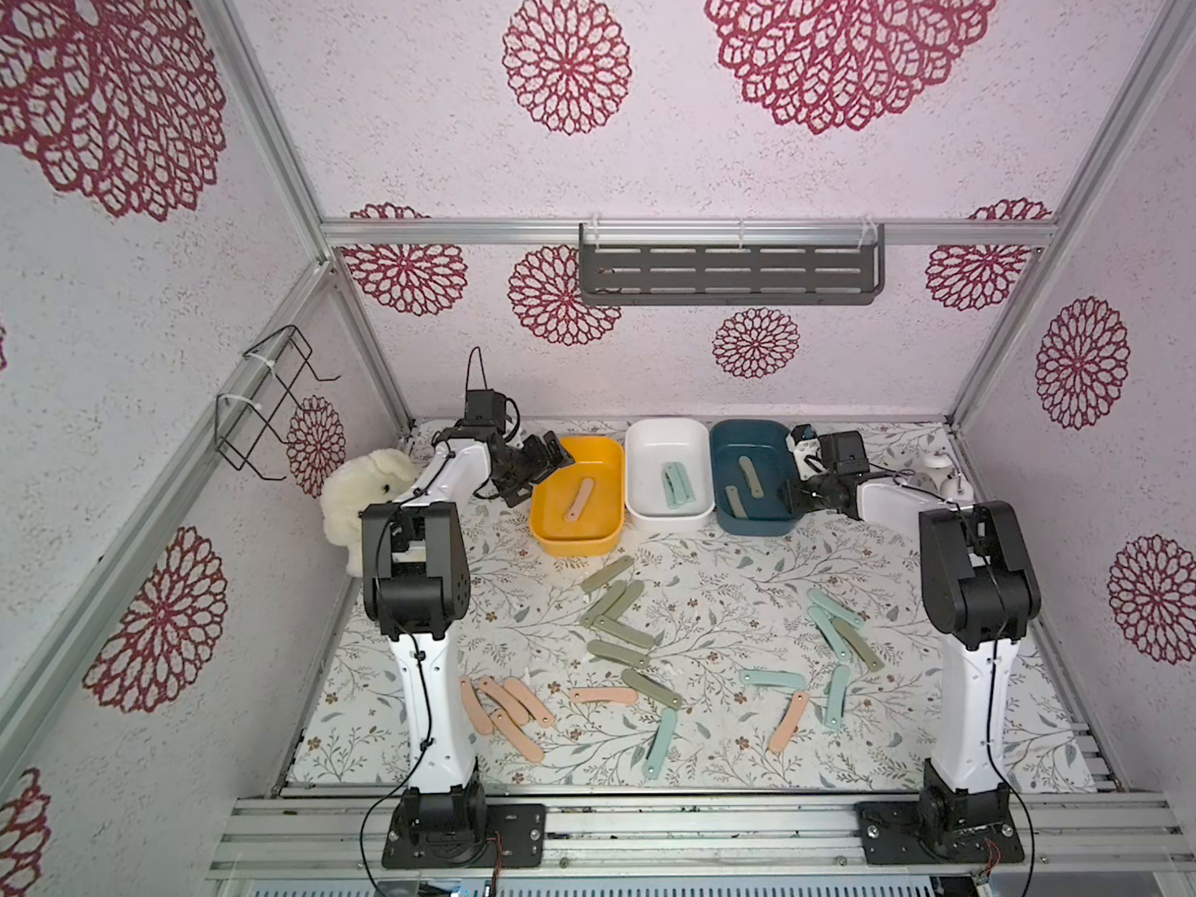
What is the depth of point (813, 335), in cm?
113.5
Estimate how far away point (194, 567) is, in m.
0.72
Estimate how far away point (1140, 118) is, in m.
0.81
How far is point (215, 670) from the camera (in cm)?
74.3
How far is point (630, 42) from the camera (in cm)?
76.3
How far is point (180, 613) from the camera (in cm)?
69.4
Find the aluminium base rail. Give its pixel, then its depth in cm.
(811, 837), 76.9 cm
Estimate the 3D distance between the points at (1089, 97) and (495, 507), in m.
1.11
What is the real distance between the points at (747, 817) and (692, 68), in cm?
100.7
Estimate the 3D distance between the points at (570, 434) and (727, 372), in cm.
35.0
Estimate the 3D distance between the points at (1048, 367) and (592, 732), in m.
0.97
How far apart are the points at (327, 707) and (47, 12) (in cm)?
83.7
